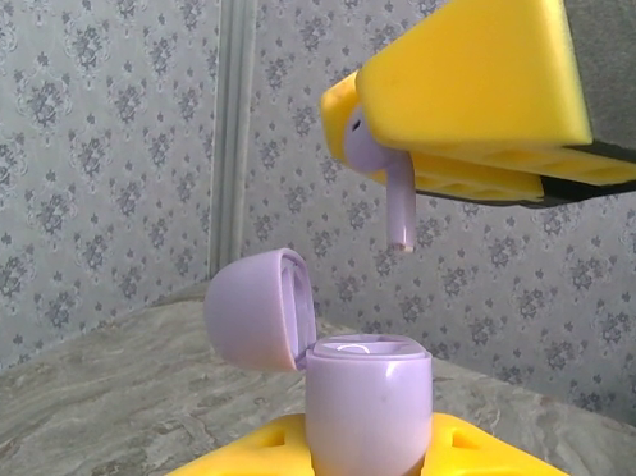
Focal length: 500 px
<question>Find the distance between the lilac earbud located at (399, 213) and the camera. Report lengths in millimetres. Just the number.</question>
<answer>101</answer>
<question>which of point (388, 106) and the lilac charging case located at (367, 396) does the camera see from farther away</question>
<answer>point (388, 106)</answer>
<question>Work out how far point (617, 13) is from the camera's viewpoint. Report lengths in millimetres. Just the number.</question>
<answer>85</answer>
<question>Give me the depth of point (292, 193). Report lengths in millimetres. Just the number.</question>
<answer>860</answer>
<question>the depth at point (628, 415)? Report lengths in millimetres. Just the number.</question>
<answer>670</answer>
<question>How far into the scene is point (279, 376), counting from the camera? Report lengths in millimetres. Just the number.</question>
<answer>638</answer>
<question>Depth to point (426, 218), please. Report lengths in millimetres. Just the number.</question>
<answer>754</answer>
